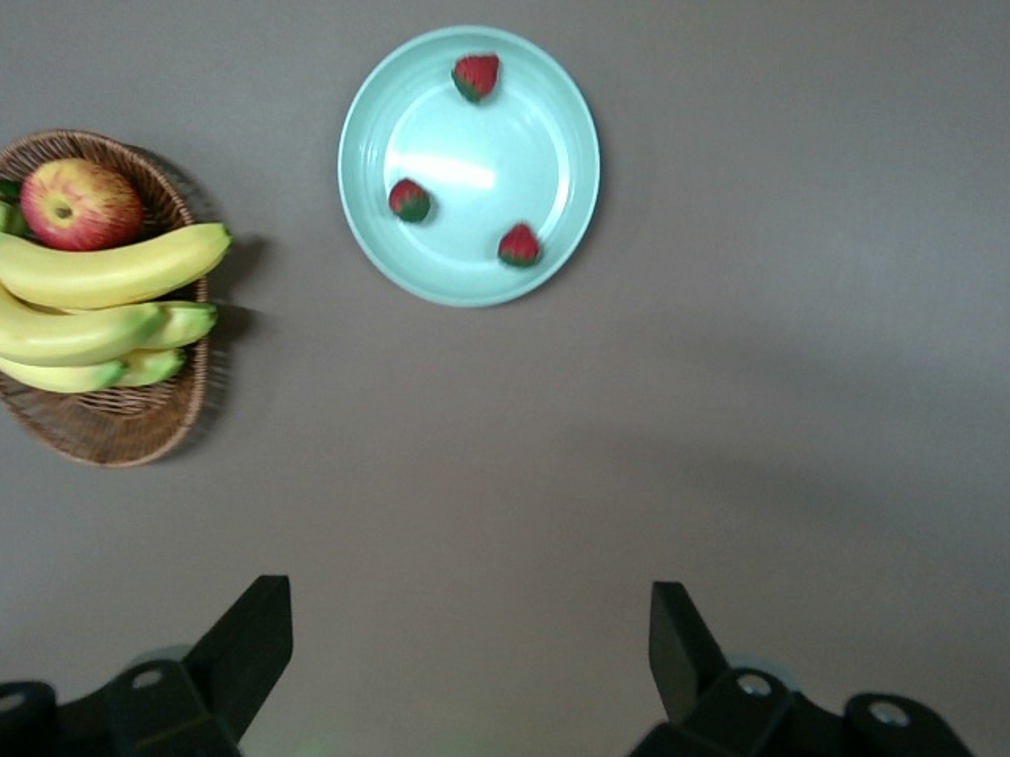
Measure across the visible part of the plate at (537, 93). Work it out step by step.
True span: about 19.8 cm
Edges: (336, 166), (600, 166)
Apparent span = 600 - 336 = 264 px
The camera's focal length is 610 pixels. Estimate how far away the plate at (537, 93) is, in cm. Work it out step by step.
Distance = focal length * true span / apparent span = 610 * 19.8 / 264 = 45.8 cm
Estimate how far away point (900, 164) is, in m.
0.45
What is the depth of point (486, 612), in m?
0.57
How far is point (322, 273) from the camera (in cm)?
50.7
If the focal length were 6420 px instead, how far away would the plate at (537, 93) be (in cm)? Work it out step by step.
Distance = focal length * true span / apparent span = 6420 * 19.8 / 264 = 481.5 cm
